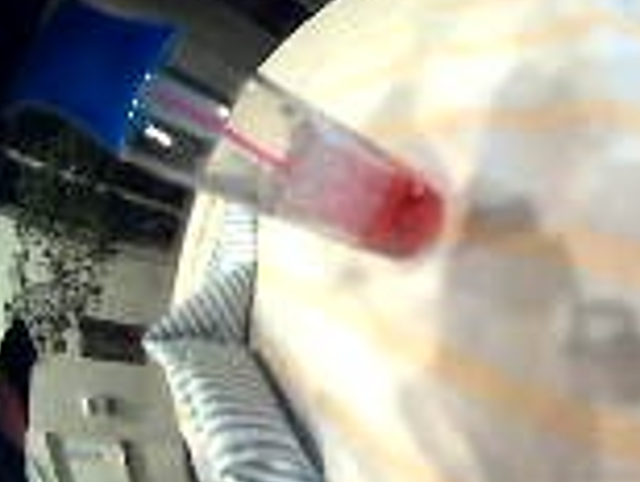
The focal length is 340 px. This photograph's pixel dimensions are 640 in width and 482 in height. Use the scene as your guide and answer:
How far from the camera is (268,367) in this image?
0.309 meters

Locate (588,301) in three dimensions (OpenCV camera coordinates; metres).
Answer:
(0.097, 0.022, 0.096)

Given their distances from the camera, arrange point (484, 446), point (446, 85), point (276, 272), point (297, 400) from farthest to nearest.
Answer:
point (276, 272)
point (297, 400)
point (446, 85)
point (484, 446)

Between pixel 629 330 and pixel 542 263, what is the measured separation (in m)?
0.046

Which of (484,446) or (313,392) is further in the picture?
(313,392)

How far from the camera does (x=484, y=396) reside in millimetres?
124

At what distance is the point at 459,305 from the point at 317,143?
0.095m

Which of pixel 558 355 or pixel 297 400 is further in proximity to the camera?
pixel 297 400

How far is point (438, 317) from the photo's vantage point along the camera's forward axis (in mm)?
155

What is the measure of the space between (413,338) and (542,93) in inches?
5.68

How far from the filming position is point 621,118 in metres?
0.099

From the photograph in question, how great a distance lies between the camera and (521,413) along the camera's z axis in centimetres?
10.8

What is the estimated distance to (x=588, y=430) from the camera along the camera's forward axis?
83 millimetres

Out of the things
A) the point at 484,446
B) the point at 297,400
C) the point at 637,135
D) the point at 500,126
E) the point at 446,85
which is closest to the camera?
the point at 637,135

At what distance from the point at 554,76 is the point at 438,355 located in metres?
0.155

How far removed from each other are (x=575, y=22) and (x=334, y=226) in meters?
0.173

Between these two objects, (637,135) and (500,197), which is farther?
(500,197)

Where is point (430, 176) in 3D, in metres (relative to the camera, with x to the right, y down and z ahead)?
(0.060, -0.037, 0.185)

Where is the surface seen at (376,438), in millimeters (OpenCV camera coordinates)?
(22, 110, 174)

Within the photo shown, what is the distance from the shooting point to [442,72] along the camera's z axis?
0.208 metres

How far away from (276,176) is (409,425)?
0.433 feet

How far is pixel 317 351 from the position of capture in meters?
0.239

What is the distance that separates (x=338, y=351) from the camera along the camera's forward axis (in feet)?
0.714
